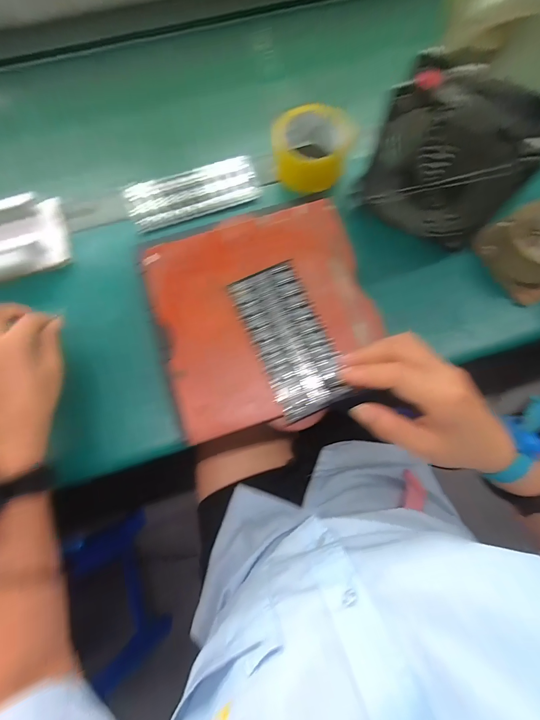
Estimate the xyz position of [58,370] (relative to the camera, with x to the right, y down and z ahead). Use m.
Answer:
(-0.219, 0.011, 0.323)

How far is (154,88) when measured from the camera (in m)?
0.544

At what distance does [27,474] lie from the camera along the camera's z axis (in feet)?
0.916

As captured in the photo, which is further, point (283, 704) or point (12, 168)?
point (12, 168)

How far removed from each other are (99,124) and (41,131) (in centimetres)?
9.0

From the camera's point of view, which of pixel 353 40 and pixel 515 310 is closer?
pixel 515 310

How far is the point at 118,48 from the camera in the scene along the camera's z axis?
517 mm

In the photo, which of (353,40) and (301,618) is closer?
(301,618)

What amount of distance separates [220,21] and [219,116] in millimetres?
123

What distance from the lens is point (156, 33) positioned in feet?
1.690

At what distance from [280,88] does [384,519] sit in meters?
0.680

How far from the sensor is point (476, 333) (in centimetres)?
41.4

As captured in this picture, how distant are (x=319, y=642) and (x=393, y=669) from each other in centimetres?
4.5

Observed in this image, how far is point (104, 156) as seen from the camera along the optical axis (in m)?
0.554

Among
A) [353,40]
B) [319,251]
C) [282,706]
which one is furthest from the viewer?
[353,40]

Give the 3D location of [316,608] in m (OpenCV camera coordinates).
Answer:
(0.033, 0.177, 0.223)

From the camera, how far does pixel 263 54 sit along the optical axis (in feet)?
1.712

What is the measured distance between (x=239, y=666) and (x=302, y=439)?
32.1cm

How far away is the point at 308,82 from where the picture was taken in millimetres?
523

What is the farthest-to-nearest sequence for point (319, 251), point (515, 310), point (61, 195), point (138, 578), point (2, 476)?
point (138, 578) > point (61, 195) > point (515, 310) > point (319, 251) > point (2, 476)

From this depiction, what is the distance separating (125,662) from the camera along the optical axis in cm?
65.5

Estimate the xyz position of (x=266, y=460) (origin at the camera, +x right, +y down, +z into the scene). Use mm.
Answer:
(-5, 164, 512)

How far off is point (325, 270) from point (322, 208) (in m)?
0.083
